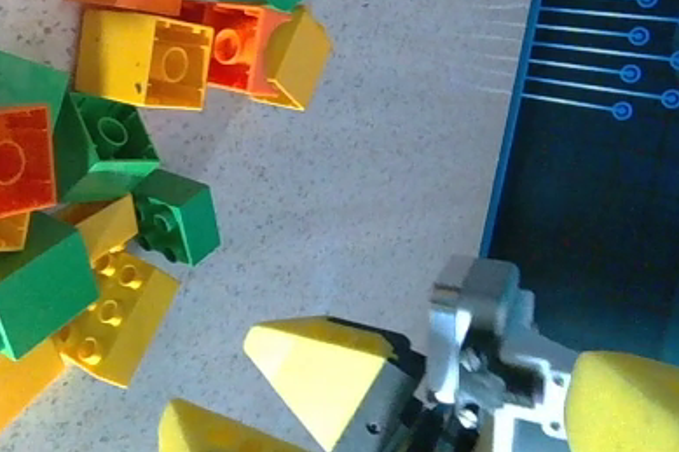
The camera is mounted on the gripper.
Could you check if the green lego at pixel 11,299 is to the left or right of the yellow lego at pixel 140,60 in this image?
left

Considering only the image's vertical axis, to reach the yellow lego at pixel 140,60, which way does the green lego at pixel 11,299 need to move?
up

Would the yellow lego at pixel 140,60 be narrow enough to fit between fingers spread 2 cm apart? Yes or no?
no

